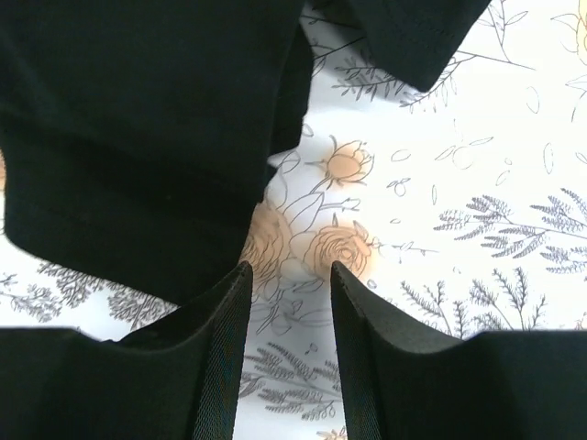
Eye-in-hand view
* **the spot at pixel 155,49 z-depth:** 125 millimeters
* **the spot at pixel 304,110–the spot at pixel 155,49 distance:** 58 millimeters
* **measured depth of the spot at pixel 304,110:** 141 millimeters
* **the spot at pixel 547,103 distance to camera:** 140 millimeters
* **the spot at pixel 419,270 camera distance:** 157 millimeters
